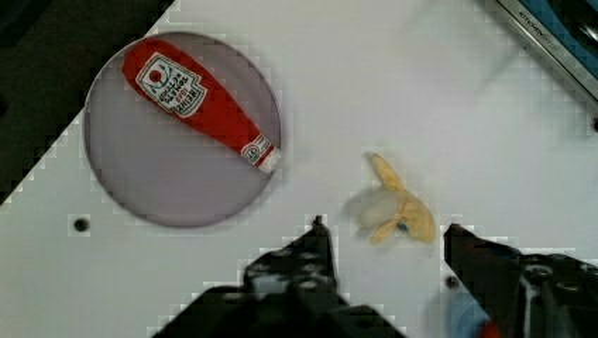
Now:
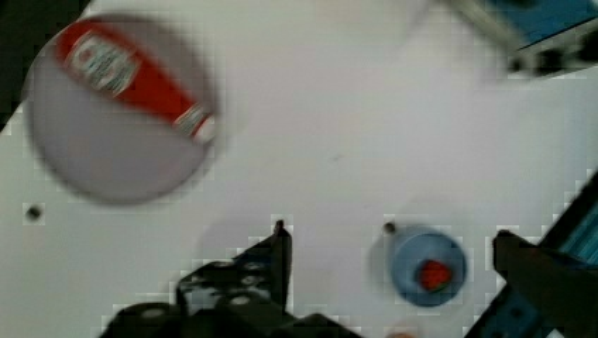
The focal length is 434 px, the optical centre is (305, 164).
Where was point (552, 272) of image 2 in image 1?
on the gripper
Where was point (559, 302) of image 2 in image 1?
on the gripper
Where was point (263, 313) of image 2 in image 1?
on the gripper
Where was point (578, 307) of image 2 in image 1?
on the gripper
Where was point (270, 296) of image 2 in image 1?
on the gripper
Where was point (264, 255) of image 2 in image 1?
on the gripper
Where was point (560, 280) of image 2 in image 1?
on the gripper
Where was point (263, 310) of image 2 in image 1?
on the gripper
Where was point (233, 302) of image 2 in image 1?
on the gripper
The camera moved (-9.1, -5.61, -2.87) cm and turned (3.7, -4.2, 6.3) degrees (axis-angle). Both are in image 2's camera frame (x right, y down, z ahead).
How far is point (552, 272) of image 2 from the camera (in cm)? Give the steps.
Same point in image 1: it moves with the camera, so can't triangulate
Estimated depth ≈ 13.4 cm
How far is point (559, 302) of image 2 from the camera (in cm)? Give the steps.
Same point in image 1: it moves with the camera, so can't triangulate
Estimated depth ≈ 13.2 cm
